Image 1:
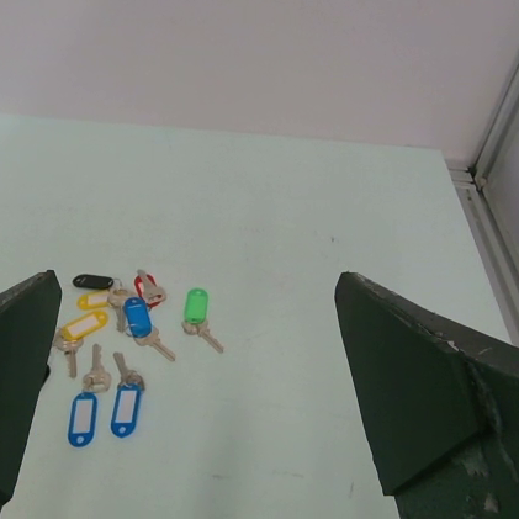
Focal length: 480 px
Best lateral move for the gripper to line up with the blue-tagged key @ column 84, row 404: left.
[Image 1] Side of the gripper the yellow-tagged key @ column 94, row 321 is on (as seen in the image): left
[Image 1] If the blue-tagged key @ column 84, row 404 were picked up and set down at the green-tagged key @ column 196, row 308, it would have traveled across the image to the right.
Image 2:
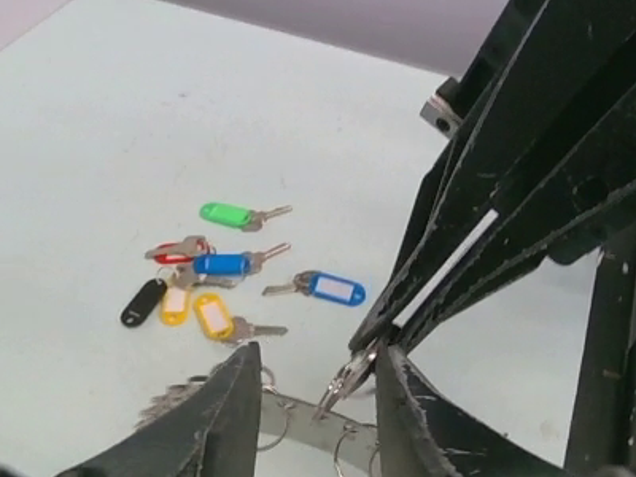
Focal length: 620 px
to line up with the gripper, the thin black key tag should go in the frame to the right.
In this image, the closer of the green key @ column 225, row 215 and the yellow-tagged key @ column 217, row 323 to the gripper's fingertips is the yellow-tagged key.
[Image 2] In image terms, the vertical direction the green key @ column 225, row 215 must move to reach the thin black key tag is down.
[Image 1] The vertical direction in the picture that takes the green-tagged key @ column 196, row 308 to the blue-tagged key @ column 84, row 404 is down.
